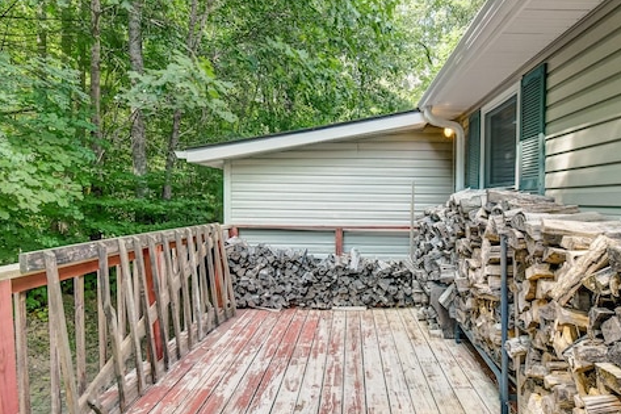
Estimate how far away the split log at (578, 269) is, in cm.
181.3
